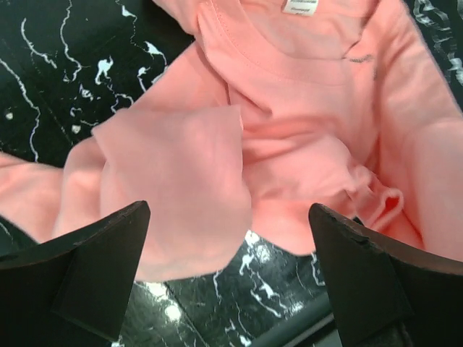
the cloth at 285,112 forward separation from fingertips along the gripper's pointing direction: 3.8 inches.
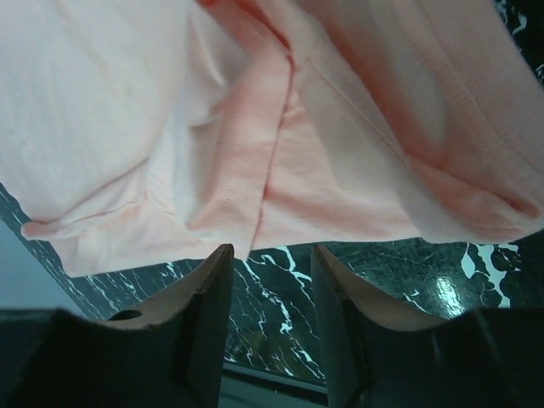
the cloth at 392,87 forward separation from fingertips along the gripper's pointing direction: 2.1 inches.
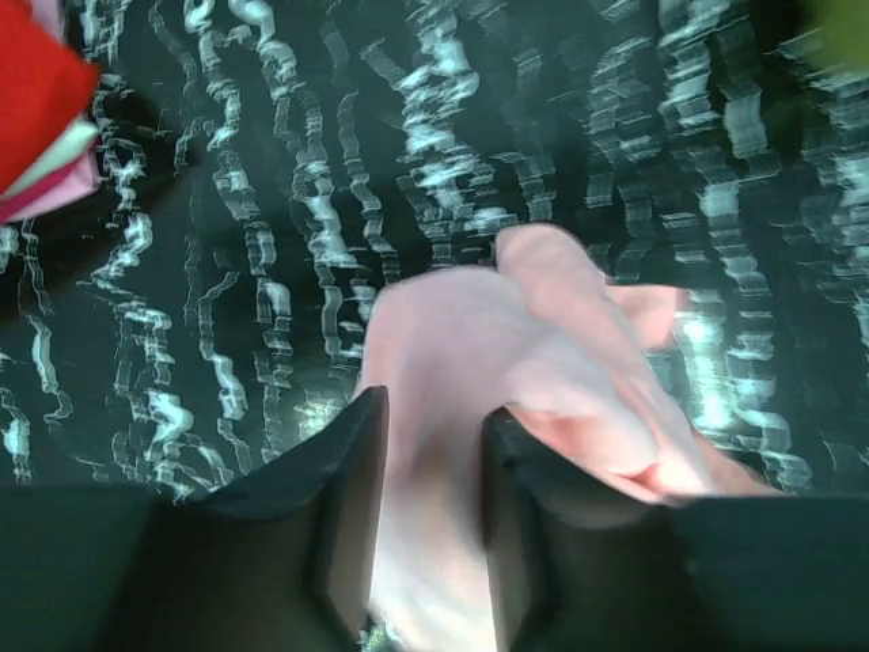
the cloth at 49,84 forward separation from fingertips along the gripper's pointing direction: 10.1 inches.
